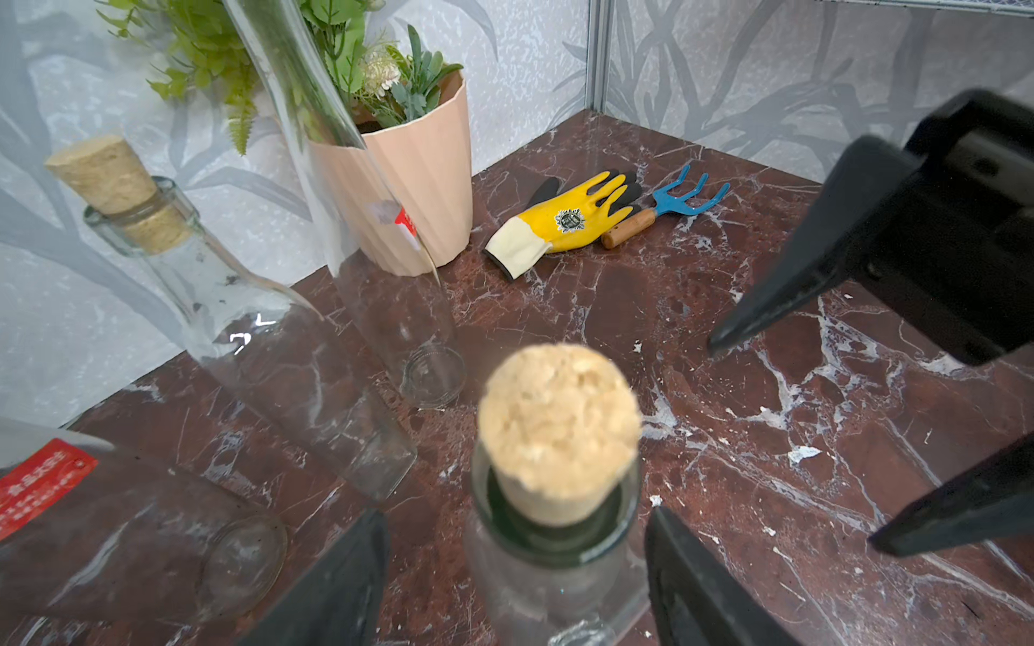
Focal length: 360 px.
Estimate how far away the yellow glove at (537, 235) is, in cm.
50.5
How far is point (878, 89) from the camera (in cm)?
49.1
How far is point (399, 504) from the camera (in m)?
0.309
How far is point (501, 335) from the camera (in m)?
0.410
